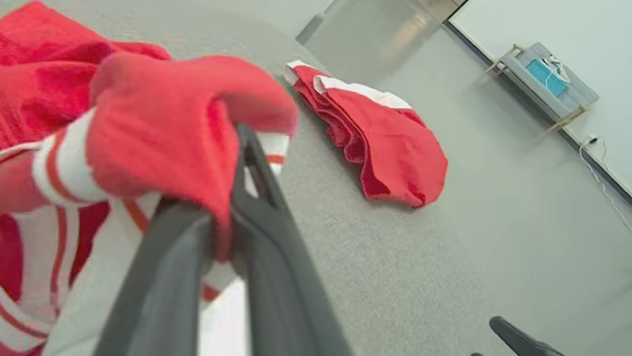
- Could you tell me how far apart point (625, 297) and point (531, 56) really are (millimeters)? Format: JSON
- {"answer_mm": 1779}
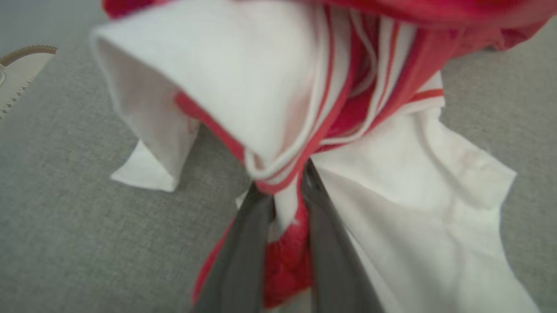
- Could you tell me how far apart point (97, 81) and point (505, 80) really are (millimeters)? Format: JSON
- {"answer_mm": 202}
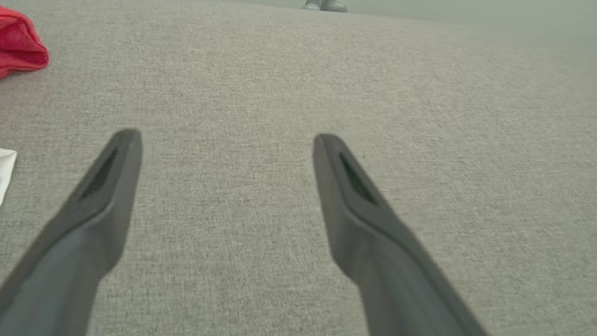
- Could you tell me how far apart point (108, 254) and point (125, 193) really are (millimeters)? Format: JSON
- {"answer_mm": 13}
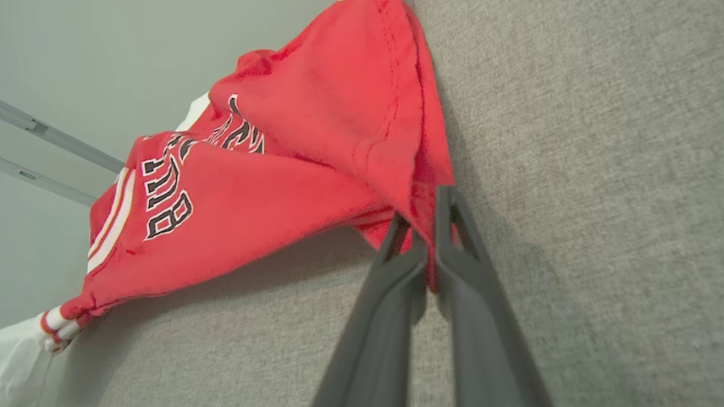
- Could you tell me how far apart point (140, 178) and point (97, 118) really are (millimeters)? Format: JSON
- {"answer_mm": 731}
